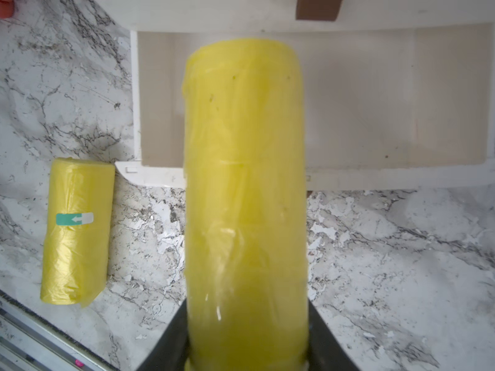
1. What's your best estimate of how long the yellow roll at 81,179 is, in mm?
127
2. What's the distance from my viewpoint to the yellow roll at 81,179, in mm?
187
